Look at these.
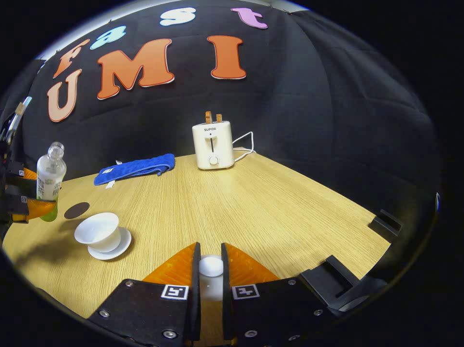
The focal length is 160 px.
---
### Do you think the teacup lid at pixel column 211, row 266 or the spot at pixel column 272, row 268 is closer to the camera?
the teacup lid at pixel column 211, row 266

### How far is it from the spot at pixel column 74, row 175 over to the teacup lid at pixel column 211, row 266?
37.5 inches

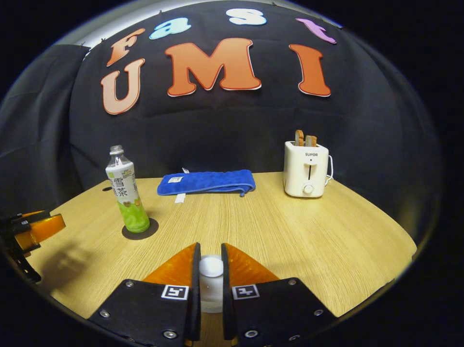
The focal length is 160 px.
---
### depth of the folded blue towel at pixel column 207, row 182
21.9 inches

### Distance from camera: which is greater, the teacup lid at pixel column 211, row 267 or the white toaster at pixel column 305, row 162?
the white toaster

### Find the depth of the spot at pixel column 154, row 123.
23.5 inches

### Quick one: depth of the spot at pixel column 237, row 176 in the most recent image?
24.2 inches

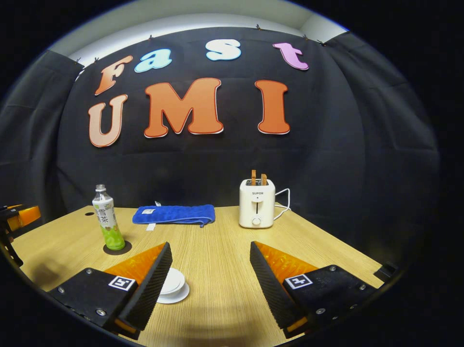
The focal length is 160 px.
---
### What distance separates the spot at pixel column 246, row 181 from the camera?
27.9 inches

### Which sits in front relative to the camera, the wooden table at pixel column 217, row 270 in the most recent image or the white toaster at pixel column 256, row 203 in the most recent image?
the wooden table

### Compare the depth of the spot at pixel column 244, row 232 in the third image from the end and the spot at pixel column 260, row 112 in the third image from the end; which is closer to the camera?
the spot at pixel column 244, row 232 in the third image from the end

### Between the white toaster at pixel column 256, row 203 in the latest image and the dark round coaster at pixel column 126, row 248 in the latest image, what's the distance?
18.6 inches

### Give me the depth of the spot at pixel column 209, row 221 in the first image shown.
10.3 inches

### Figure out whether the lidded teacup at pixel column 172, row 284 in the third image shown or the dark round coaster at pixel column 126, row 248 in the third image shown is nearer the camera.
the lidded teacup

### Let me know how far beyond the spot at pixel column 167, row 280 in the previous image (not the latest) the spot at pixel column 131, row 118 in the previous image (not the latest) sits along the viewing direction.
19.9 inches

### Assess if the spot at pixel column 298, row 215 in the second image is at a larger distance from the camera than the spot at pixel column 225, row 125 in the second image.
no

